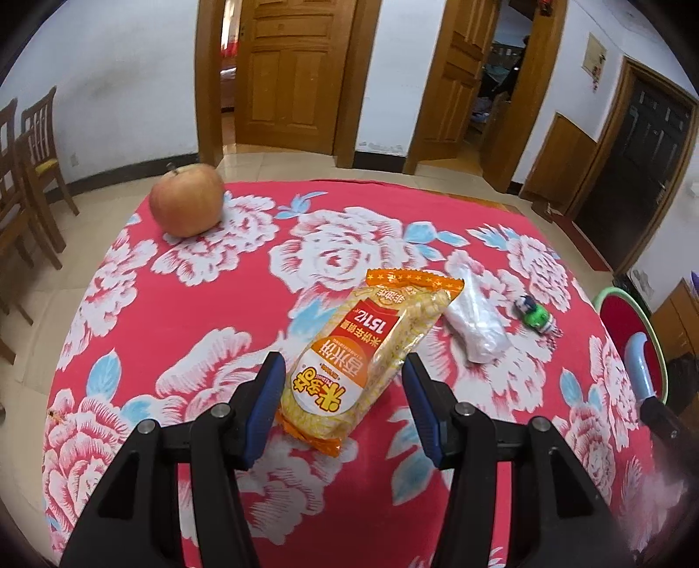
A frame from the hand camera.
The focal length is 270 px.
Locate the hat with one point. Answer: The camera can't see the hat from here.
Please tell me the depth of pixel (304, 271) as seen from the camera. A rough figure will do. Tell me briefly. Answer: 8 in, roughly.
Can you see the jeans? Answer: nope
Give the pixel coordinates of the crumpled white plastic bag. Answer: (476, 319)
